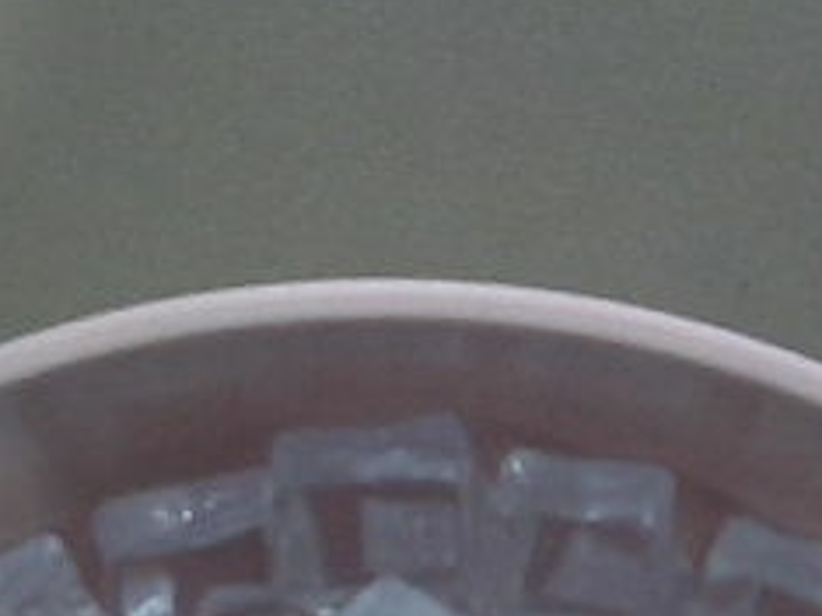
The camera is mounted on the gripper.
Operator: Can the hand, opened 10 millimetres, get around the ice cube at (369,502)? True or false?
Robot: False.
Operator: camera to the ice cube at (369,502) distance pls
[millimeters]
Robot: About 186 millimetres.
